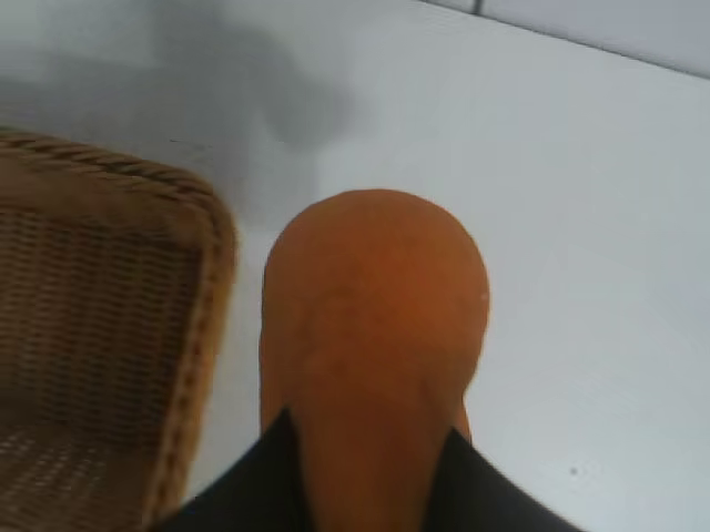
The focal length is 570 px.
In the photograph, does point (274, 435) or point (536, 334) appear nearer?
point (274, 435)

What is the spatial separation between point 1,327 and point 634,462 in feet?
1.184

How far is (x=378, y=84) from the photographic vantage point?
33.3 cm

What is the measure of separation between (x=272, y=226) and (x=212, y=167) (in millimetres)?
51

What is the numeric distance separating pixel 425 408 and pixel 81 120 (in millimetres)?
324

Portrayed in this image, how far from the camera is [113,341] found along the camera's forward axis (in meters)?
0.329

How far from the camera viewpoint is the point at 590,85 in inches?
12.73

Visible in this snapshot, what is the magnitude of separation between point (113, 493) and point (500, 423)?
7.91 inches

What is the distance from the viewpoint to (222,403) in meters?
0.325

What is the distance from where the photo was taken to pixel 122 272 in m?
0.331

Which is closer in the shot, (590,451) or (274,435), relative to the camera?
(274,435)

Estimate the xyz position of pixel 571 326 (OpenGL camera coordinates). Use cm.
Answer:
(11.7, -4.0, -31.4)

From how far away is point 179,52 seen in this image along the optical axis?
1.129 ft

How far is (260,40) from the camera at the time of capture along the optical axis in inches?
13.42

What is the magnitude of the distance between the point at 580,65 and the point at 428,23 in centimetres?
9.0

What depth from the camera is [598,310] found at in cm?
31.4

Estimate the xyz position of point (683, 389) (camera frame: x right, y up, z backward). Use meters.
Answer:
(0.174, -0.073, -0.307)

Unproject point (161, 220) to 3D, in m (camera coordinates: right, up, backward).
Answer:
(-0.103, 0.018, -0.299)

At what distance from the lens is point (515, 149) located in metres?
0.324

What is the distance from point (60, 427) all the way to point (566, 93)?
1.128 ft
